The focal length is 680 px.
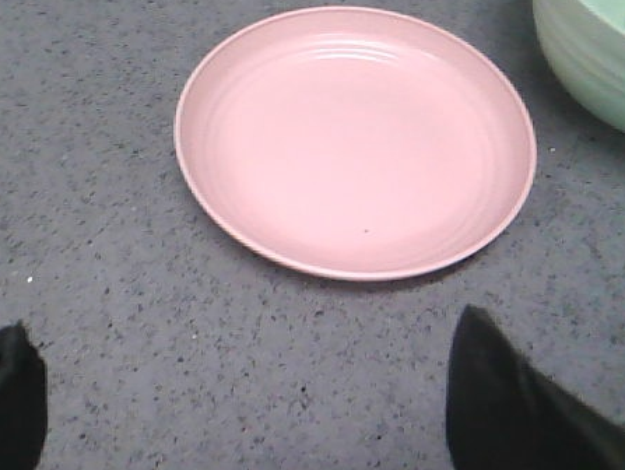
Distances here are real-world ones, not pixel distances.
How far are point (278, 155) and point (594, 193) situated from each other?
0.580ft

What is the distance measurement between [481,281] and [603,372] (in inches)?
2.69

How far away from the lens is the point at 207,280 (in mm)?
348

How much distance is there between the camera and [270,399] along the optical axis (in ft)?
1.040

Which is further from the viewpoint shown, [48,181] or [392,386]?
[48,181]

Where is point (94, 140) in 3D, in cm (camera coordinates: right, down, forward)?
(-12.8, -5.5, 39.4)

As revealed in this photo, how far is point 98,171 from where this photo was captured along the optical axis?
38.2cm

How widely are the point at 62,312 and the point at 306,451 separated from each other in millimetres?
137

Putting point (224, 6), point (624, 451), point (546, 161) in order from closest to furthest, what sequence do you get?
1. point (624, 451)
2. point (546, 161)
3. point (224, 6)

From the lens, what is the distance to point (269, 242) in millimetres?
349

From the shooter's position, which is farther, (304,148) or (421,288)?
(304,148)

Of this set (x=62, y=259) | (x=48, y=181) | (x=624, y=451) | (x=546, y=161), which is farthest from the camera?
(x=546, y=161)

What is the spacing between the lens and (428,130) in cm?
40.8

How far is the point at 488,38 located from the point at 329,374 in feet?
0.857

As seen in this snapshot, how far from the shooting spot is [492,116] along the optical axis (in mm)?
406

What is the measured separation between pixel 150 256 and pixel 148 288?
0.062 ft

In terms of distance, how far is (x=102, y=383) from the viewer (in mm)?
315

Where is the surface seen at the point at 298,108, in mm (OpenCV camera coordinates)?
(-8, -76, 412)

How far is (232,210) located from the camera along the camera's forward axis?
36.1cm

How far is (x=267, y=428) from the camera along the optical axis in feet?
1.016

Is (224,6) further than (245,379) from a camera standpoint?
Yes

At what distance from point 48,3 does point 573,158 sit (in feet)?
1.157

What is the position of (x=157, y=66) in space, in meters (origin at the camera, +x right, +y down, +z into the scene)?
(-0.099, -0.107, 0.431)
